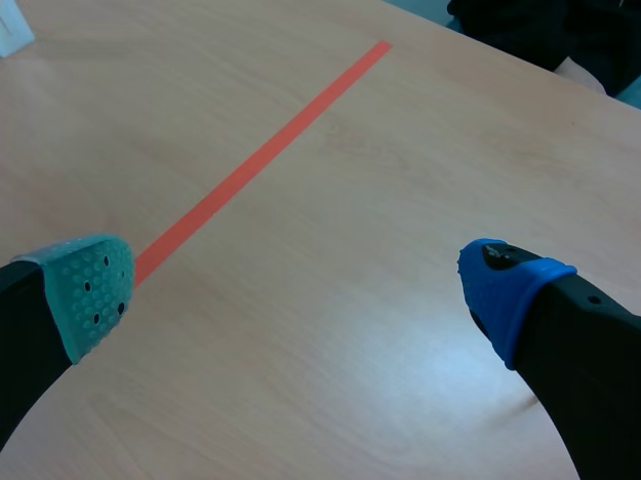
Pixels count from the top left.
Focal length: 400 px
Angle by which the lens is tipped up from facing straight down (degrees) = 32
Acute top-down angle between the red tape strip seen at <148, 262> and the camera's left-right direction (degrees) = 56
